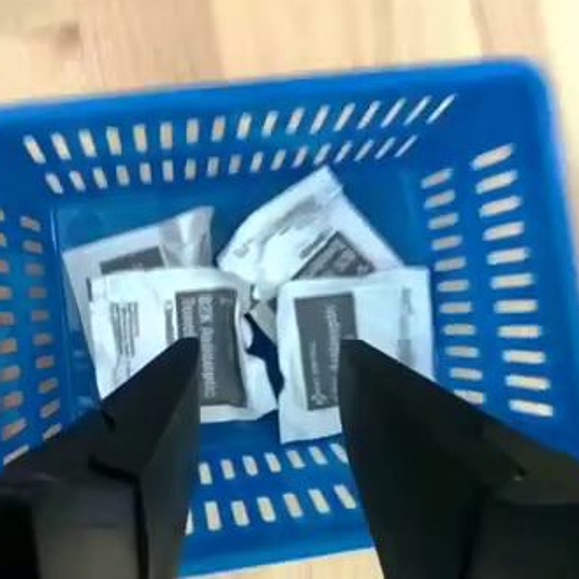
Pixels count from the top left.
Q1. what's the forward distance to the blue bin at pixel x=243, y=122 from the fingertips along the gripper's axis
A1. That'd be 0.055m.

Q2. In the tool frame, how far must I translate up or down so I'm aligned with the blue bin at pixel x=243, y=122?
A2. Go 0.041m up.

